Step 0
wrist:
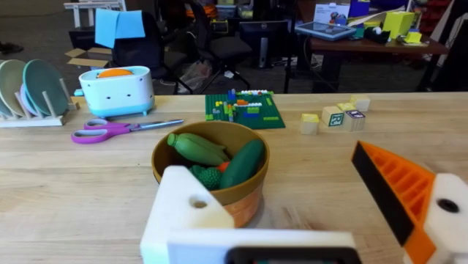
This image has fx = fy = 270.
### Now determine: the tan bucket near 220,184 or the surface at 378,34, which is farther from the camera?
the surface at 378,34

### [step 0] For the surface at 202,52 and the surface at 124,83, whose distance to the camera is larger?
the surface at 202,52

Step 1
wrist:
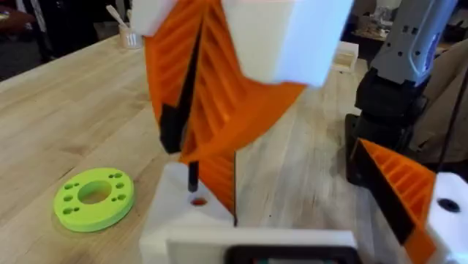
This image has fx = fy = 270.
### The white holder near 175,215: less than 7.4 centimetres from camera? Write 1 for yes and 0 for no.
0

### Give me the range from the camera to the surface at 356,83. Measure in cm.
69.5 centimetres

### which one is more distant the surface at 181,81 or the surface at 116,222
the surface at 116,222

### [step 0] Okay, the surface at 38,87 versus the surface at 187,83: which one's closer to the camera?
the surface at 38,87

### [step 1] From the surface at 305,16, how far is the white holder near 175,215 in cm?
9.5 centimetres

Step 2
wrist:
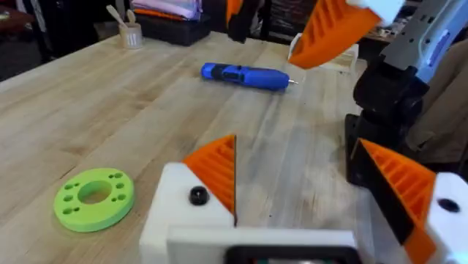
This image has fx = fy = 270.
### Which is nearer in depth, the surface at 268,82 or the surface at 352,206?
the surface at 352,206

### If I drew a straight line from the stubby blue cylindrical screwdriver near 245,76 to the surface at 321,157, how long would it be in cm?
26.0 centimetres

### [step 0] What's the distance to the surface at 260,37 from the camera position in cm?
301.6 centimetres

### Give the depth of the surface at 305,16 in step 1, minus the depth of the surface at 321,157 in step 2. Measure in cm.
-36.3 centimetres

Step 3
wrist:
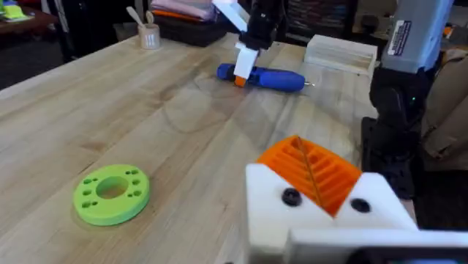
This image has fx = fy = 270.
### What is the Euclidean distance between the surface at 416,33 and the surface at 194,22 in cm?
61.1 centimetres

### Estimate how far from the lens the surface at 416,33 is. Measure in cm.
33.2 centimetres

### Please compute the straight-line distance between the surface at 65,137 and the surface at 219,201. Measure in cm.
28.0 centimetres

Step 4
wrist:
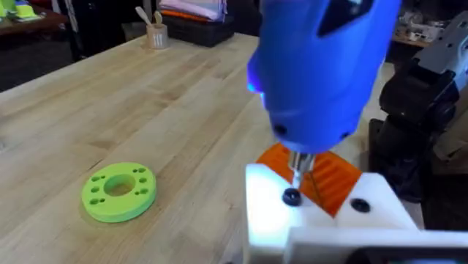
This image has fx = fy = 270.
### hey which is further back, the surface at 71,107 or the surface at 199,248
the surface at 71,107

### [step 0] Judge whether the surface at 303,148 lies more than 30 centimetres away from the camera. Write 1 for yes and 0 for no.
1

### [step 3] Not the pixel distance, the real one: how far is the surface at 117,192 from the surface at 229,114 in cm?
25.8 centimetres

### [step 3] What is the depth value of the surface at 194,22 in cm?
79.5 centimetres

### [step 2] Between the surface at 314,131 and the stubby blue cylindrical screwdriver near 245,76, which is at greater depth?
the stubby blue cylindrical screwdriver near 245,76

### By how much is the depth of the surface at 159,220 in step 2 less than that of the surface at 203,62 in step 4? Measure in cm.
60.9 centimetres

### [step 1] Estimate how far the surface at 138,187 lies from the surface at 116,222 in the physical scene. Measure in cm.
5.6 centimetres

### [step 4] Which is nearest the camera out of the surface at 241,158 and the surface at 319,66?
the surface at 319,66

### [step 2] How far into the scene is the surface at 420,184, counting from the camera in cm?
15.3 centimetres

